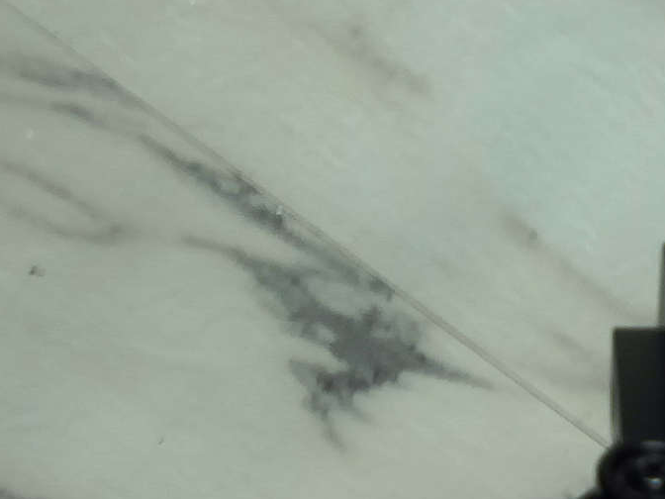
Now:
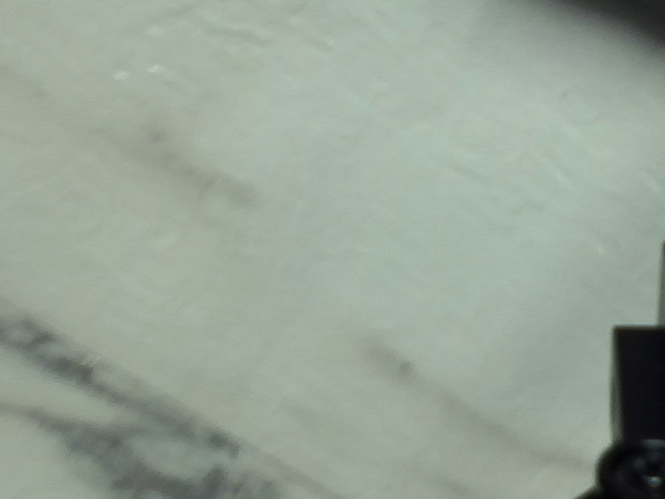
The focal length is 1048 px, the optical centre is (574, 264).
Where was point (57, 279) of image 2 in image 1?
[265, 142]
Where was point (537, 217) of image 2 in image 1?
[649, 119]
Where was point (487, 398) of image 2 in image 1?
[595, 265]
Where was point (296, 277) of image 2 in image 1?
[453, 154]
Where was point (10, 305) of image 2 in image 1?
[225, 161]
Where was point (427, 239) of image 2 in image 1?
[560, 130]
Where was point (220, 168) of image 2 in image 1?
[402, 61]
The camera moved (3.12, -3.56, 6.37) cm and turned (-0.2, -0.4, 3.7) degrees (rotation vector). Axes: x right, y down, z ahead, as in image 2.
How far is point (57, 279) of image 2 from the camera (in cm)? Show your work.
Match in image 1: (265, 142)
Lens distortion: small
With the camera's turn undone = (265, 142) rotated by (0.2, 0.4, -3.7) degrees = (265, 158)
Disparity in x = 265 - 57 = 208 px
Pixels from centre = 265 - 574 = -309 px
Depth = (focal length * move right - pixels from centre * move ahead) / disparity = (1048 * 3.12 - (-309) * 6.37) / 208 = (3269.76 - (-1968.33)) / 208 = 5238.09 / 208 = 25.2 cm
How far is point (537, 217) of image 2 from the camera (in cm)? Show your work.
Match in image 1: (649, 119)
Lens distortion: small
With the camera's turn undone = (649, 119) rotated by (0.2, 0.4, -3.7) degrees = (647, 110)
Disparity in x = 647 - 537 = 110 px
Pixels from centre = 647 - 574 = 73 px
Depth = (focal length * move right - pixels from centre * move ahead) / disparity = (1048 * 3.12 - 73 * 6.37) / 110 = (3269.76 - 465.01) / 110 = 2804.75 / 110 = 25.5 cm
